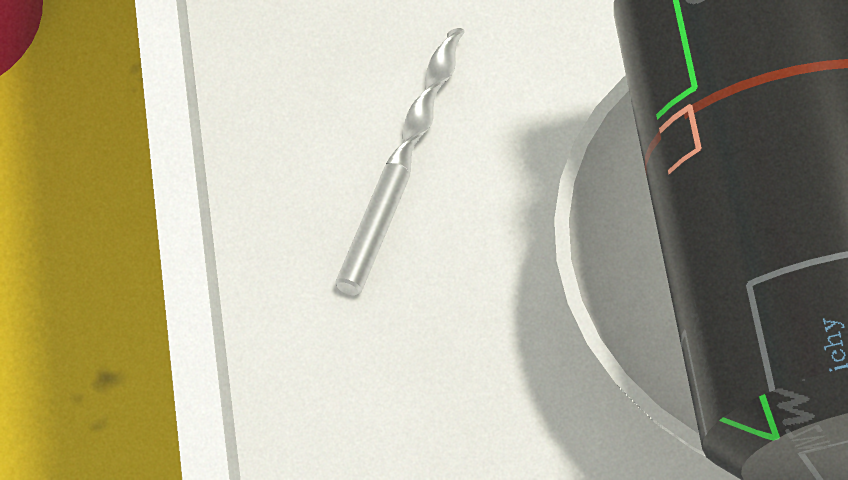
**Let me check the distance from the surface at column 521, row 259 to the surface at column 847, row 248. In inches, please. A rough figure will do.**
about 5 inches

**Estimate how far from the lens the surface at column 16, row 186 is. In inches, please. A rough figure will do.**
about 20 inches

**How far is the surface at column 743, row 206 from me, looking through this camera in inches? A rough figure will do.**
about 16 inches

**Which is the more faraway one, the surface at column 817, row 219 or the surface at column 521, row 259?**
the surface at column 521, row 259

